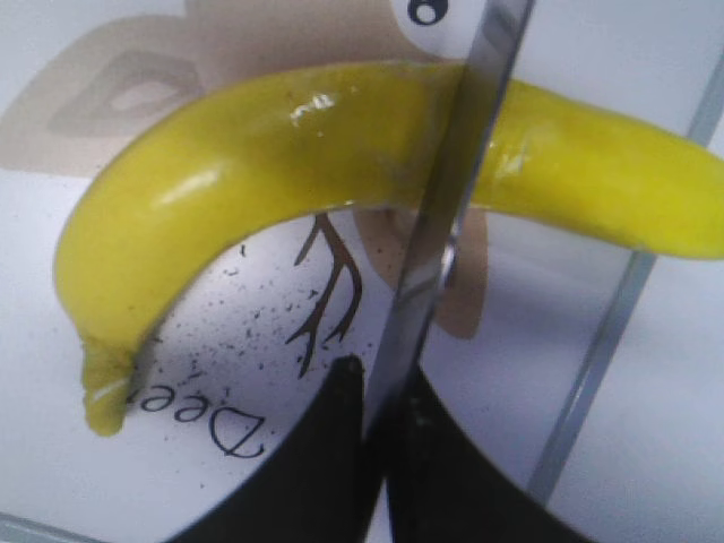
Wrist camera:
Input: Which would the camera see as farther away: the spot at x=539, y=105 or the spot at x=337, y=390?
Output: The spot at x=539, y=105.
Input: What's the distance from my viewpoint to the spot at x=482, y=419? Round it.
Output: 7 inches.
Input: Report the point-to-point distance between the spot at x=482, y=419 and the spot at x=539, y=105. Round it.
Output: 4 inches.
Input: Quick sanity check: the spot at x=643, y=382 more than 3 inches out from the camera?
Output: Yes.
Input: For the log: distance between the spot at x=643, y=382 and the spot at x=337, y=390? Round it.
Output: 5 inches.
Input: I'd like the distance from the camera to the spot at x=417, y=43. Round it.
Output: 6 inches.
